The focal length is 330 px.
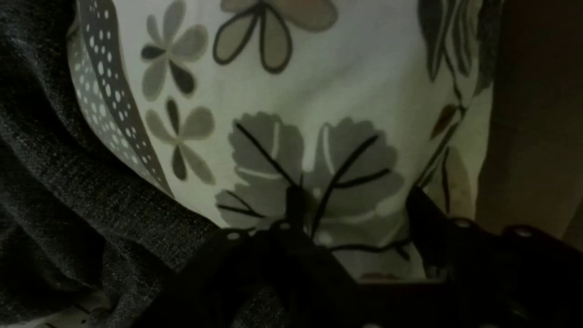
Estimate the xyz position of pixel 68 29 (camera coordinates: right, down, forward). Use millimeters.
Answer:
(-140, -85, 207)

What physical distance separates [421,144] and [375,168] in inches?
0.82

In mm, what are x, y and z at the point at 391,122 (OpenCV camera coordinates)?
(38, -17, 130)

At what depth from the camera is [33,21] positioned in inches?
7.95

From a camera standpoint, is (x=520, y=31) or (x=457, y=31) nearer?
(x=457, y=31)

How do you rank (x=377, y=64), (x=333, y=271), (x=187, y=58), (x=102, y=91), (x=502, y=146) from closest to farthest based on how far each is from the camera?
(x=333, y=271) < (x=377, y=64) < (x=187, y=58) < (x=102, y=91) < (x=502, y=146)

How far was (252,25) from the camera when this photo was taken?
0.440 feet

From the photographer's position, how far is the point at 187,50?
14.9 cm

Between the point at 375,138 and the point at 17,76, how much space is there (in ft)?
0.72

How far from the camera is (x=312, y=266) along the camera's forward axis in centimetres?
9.3

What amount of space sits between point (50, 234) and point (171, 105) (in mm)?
261

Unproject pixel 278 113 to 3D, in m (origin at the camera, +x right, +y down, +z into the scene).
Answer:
(-0.006, -0.023, 0.141)

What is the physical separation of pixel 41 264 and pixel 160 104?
0.938 feet

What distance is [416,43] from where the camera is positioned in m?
0.12

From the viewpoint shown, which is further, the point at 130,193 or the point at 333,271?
the point at 130,193

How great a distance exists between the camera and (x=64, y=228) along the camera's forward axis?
0.33 meters

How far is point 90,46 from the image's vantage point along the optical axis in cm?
18.3

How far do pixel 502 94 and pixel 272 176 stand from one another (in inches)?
6.76

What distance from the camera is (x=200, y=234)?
0.712ft

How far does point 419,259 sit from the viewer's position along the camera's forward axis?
153mm

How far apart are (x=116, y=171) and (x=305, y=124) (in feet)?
0.48

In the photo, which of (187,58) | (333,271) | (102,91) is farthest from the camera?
(102,91)

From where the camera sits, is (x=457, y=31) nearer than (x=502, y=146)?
Yes
